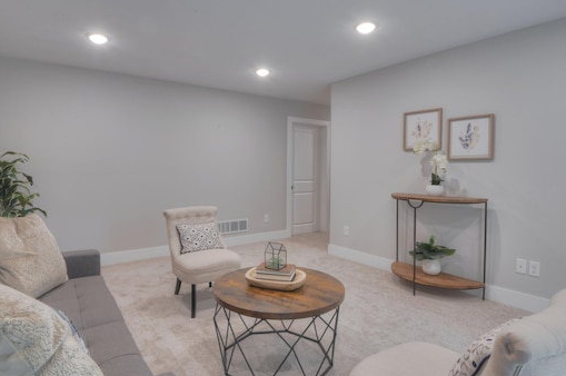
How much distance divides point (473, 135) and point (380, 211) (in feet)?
4.36

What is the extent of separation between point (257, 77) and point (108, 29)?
1.90 metres

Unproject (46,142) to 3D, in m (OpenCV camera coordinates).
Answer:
(-2.72, -0.52, 3.74)

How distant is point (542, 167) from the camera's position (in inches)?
109

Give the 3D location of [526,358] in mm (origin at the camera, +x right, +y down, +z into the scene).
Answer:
(528, 369, 726)

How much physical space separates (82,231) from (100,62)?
200 centimetres

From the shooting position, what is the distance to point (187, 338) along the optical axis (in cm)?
237

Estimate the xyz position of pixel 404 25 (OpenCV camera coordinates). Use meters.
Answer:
(1.01, -1.36, 2.71)

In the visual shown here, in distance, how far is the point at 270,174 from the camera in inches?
219

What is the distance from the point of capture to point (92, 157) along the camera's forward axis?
158 inches

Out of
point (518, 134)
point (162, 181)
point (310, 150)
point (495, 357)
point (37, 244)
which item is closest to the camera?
point (495, 357)

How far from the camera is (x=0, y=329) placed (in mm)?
762

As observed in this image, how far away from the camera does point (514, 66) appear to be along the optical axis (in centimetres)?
288

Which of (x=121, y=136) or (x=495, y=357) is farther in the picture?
(x=121, y=136)

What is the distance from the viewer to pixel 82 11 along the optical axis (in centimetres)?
247

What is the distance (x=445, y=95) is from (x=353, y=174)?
4.71 ft

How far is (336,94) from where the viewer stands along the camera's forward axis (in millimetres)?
4503

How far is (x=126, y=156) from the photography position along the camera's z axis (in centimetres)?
424

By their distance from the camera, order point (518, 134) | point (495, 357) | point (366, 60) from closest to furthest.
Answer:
point (495, 357)
point (518, 134)
point (366, 60)

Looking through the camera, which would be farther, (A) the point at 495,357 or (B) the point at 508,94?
(B) the point at 508,94

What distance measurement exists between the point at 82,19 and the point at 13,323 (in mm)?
2654

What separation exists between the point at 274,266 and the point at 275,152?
3644 millimetres

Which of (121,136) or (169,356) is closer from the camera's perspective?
(169,356)
